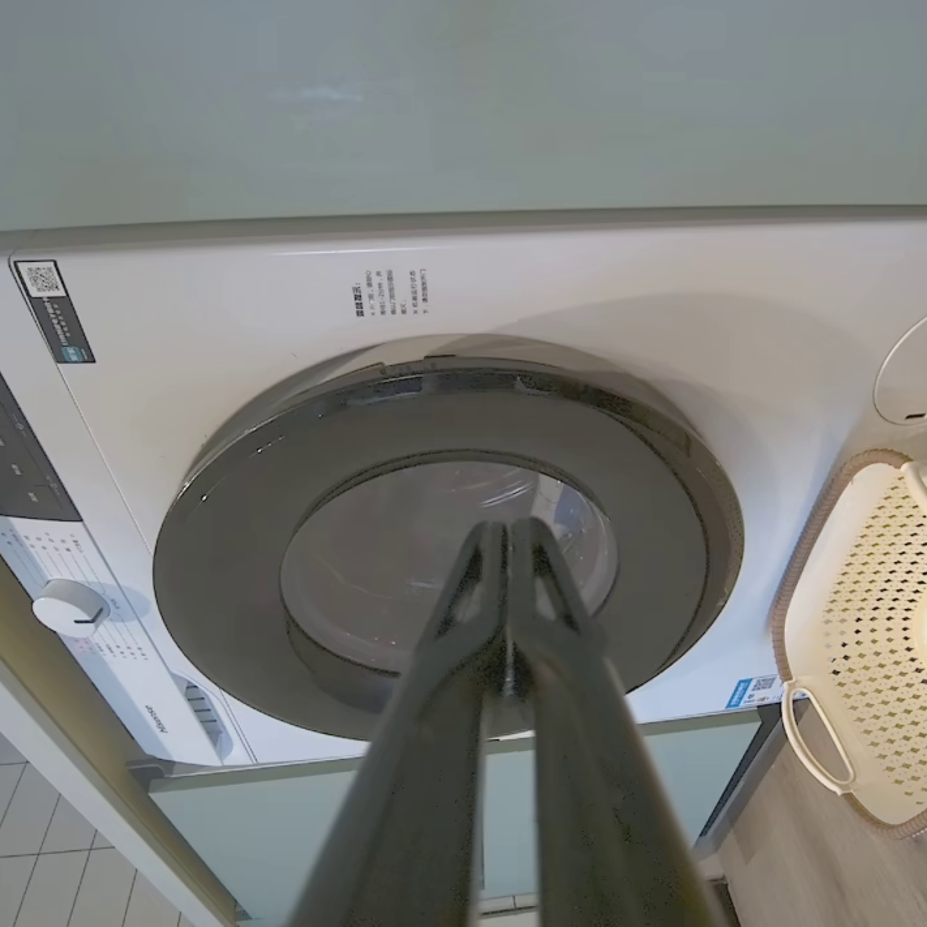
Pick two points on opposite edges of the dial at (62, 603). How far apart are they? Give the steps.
Actual size ≈ 4.7 cm
Edge pixels: (40, 593), (99, 622)
Size in pixels = √((99 - 40)² + (622 - 593)²) = 66 px
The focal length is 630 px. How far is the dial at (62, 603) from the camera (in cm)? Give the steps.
Distance = focal length × actual size / size in pixels = 630 × 4.7 / 66 = 44.9 cm
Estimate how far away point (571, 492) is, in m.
0.49
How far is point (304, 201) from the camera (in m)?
0.33
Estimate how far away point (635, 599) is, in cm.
55.2
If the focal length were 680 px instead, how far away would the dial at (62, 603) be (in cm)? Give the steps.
Distance = focal length × actual size / size in pixels = 680 × 4.7 / 66 = 48.4 cm
